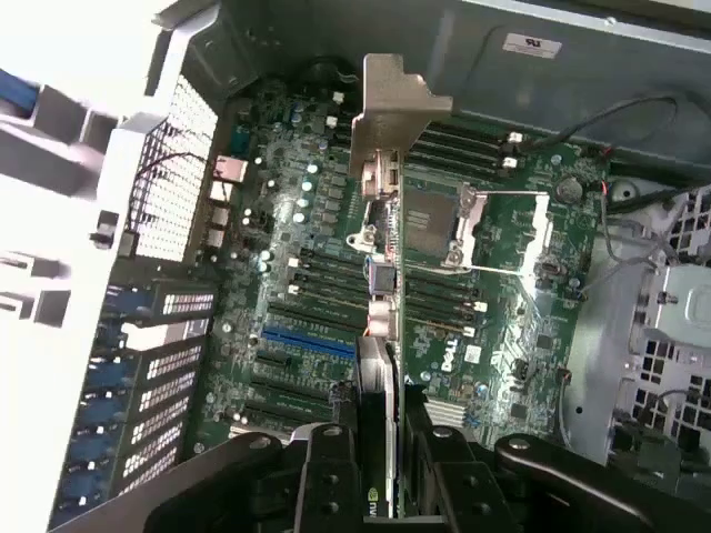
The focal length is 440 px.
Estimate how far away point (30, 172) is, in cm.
33.6
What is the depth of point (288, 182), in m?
0.36
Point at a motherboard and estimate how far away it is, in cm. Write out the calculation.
Pixel: (500, 222)
Opposite edges: (201, 260), (575, 322)
Span in the image = sqrt((575 - 201)^2 + (322 - 260)^2) = 379 px
Actual span: about 30.3 cm
Depth = focal length * actual span / span in the image = 440 * 30.3 / 379 = 35.2 cm
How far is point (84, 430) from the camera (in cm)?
24.0
